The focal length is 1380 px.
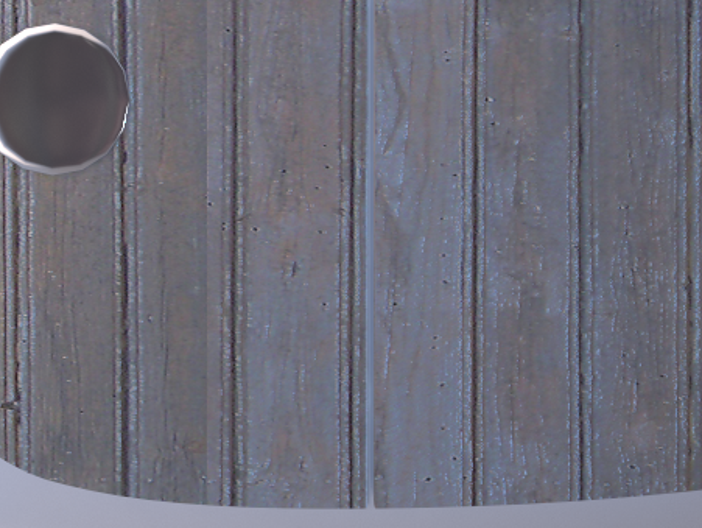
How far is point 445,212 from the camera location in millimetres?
1130

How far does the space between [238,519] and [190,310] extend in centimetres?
17

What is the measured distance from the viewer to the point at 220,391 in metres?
1.15

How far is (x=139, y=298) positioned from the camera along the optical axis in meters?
1.14

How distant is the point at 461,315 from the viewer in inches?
44.8

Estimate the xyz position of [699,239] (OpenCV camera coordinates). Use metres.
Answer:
(0.29, -0.02, 1.13)

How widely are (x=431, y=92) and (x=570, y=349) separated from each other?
0.24 m

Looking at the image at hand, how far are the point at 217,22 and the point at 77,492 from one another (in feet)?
1.32

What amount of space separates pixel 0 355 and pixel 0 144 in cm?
17

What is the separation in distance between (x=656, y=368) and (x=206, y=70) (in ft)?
1.45

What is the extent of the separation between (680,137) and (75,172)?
0.50m

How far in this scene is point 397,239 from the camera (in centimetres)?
113

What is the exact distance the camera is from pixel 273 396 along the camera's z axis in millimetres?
1146

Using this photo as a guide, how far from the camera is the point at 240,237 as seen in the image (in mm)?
1136

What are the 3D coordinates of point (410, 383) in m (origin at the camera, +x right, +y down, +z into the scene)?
(0.05, 0.10, 1.14)

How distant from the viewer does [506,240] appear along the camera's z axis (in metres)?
1.13

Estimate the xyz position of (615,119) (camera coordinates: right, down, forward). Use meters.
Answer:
(0.22, -0.12, 1.12)

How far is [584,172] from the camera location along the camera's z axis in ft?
3.69
